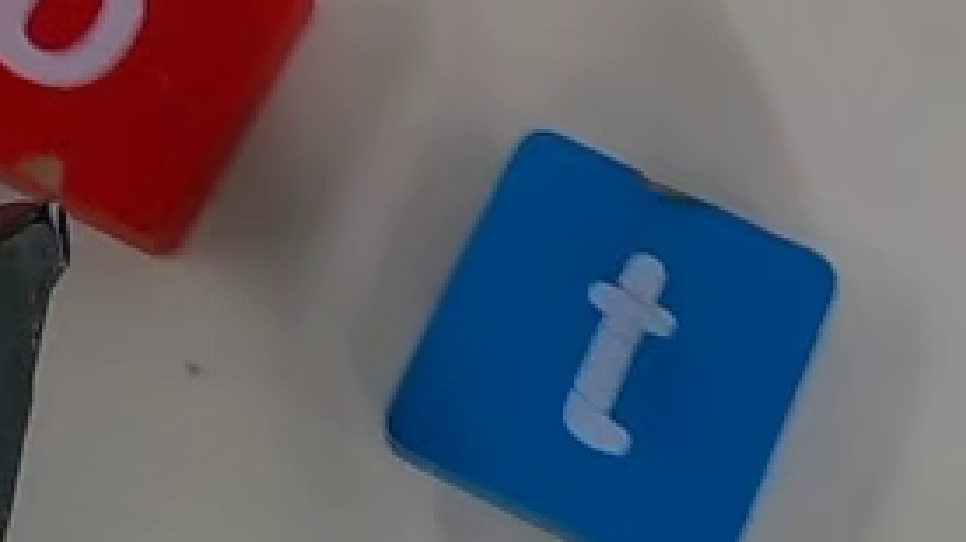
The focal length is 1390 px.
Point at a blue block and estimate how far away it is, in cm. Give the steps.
Position in the image: (617, 344)
Opposite edges: (448, 282), (778, 436)
Size in the image = √((778 - 448)² + (436 - 282)²) = 364 px
Physical size ≈ 3.2 cm
Depth = focal length · physical size / size in the image = 1390 · 3.2 / 364 = 12.2 cm
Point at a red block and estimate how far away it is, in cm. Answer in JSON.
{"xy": [106, 29], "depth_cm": 13.1}
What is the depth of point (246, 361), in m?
0.137
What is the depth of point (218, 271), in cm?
14.0
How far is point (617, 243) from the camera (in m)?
0.126
